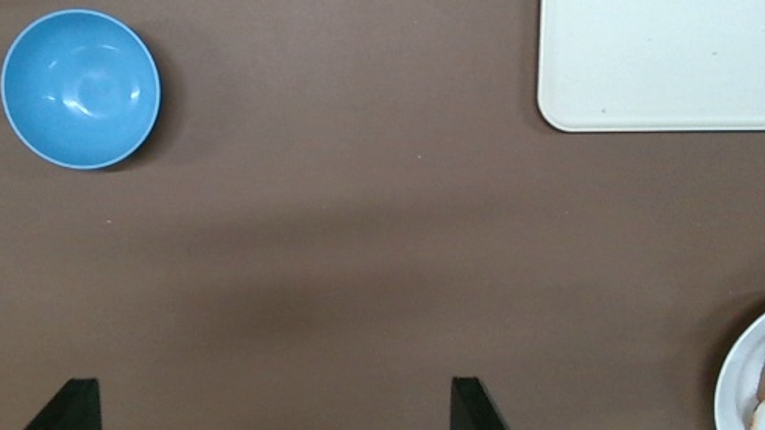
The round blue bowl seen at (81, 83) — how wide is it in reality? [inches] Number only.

5.2

